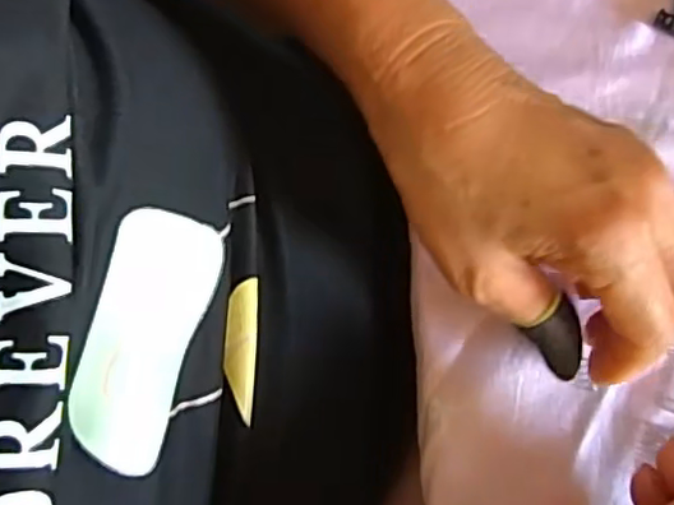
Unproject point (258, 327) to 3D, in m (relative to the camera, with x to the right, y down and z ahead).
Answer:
(-0.028, 0.027, 0.276)

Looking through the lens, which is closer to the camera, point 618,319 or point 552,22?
point 618,319

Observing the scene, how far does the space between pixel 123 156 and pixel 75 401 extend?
7.3 centimetres

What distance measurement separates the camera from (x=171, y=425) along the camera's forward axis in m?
0.25

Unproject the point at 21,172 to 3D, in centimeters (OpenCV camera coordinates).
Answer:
(-8.2, -2.1, 20.1)

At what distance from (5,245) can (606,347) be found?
7.59 inches

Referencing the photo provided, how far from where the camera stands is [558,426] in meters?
0.29

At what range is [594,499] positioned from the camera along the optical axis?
0.922 ft

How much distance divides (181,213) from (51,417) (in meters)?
0.07

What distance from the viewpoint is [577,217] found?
222 mm

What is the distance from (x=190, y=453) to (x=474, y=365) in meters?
0.11

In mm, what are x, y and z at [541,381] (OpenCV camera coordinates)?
(81, 51, 297)

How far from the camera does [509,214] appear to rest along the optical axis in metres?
0.23

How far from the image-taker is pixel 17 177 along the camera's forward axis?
20.1 cm

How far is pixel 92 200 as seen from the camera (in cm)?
21.8

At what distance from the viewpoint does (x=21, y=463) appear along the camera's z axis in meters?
0.20

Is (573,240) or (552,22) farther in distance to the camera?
(552,22)

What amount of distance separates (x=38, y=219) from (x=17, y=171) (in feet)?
0.04

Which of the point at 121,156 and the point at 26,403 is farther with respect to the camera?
the point at 121,156

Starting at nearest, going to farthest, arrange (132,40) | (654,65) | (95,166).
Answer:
(95,166) < (132,40) < (654,65)

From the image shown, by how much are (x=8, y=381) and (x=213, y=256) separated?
0.260ft

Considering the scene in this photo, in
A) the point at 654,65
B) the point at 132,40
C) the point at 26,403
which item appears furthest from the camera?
the point at 654,65

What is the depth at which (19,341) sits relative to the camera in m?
0.20
